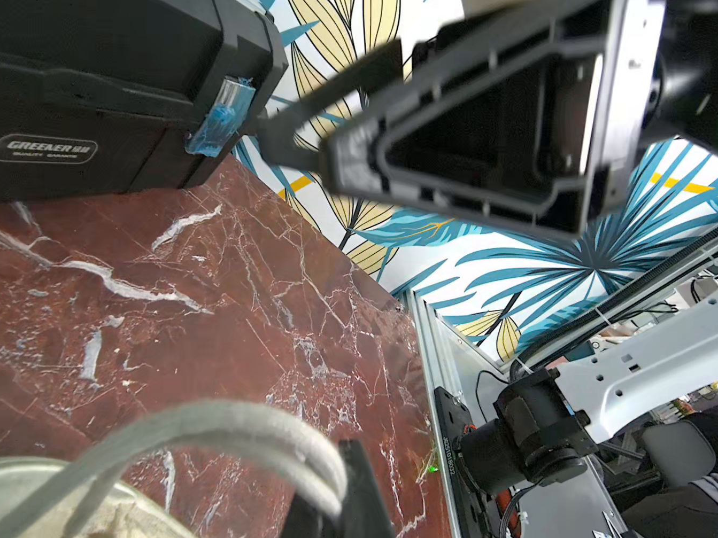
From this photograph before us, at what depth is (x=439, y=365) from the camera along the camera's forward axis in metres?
0.596

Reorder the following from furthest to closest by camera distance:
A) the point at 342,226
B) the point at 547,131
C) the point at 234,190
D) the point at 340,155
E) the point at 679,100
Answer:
1. the point at 342,226
2. the point at 234,190
3. the point at 679,100
4. the point at 547,131
5. the point at 340,155

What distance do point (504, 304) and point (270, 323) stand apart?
53.4 centimetres

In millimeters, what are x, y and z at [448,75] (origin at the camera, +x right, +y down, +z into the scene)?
(23, -47, 92)

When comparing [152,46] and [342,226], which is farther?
[342,226]

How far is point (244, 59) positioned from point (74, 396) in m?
0.257

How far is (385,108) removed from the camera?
0.297 ft

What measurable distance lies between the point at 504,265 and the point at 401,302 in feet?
0.659

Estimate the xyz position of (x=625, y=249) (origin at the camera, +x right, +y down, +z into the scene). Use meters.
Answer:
(0.473, -0.035, 0.676)

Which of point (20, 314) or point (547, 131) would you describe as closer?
point (547, 131)

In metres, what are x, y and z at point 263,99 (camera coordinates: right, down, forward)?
(-0.095, -0.157, 0.340)

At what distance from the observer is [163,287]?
0.945 feet

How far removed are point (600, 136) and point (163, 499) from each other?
0.261m

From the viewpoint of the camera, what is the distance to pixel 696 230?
654 mm

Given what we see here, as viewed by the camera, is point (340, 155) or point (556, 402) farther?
point (556, 402)

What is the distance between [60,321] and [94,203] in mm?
113

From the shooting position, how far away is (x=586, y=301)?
2.425ft

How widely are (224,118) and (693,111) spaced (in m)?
0.298

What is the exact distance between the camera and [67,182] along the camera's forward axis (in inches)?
9.85

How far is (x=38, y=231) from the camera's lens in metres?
0.235

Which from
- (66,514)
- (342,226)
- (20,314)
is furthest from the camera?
(342,226)

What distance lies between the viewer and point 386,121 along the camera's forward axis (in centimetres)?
9.2

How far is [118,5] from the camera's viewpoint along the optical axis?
17.8cm
